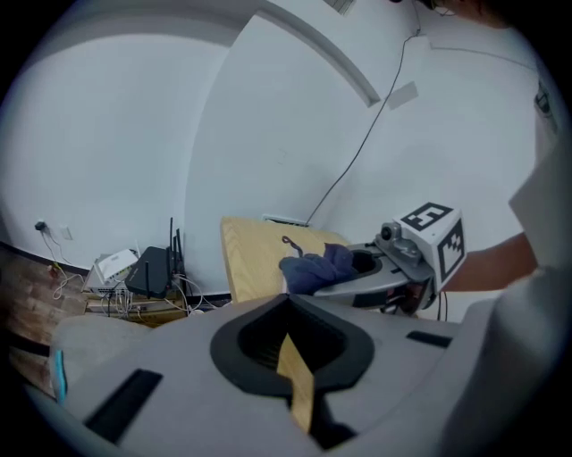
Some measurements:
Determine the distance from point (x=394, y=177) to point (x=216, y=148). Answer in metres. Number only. 0.763
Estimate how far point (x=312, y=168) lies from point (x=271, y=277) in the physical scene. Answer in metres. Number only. 0.528
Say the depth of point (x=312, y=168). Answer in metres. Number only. 0.595
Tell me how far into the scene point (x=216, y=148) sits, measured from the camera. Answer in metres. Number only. 0.398
